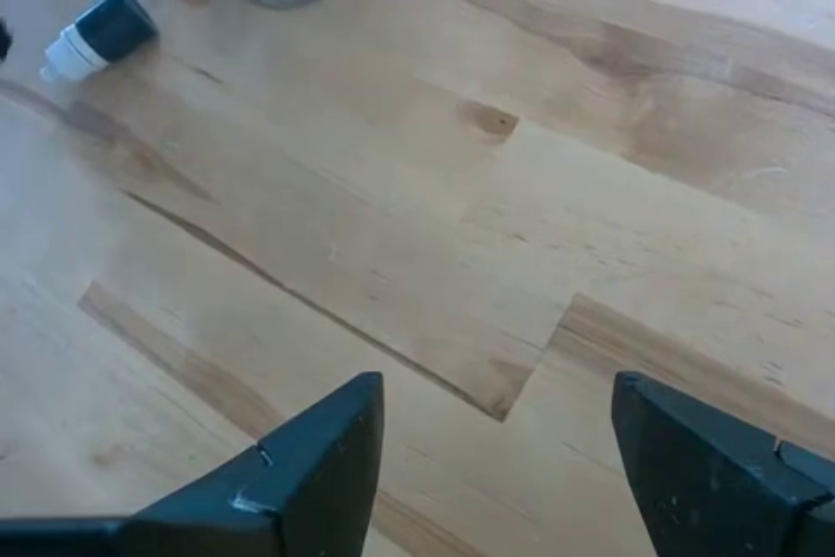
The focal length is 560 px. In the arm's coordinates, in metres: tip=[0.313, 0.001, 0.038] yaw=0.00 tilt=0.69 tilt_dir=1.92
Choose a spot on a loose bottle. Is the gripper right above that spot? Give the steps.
Loose bottle: pixel (100, 35)
Where the gripper would land: (547, 424)
Offset right in the image ≈ -0.163 m
Offset up in the image ≈ 0.149 m
Image right, in the arm's axes = (cos(yaw), sin(yaw)) = (cos(0.00), sin(0.00)) = (1.000, 0.000)
Image up, in the arm's axes = (-sin(yaw), cos(yaw)) = (0.000, 1.000)
Move = offset right × image right + offset up × image up = -0.163 × (1.000, 0.000) + 0.149 × (0.000, 1.000) = (-0.163, 0.149) m
New position = tip + move = (0.313, 0.001) + (-0.163, 0.149) = (0.150, 0.150) m
Distance to move = √((-0.163)² + 0.149²) = 0.221 m
Lined up (within 0.02 m)? 0.221 ≥ 0.02, so no
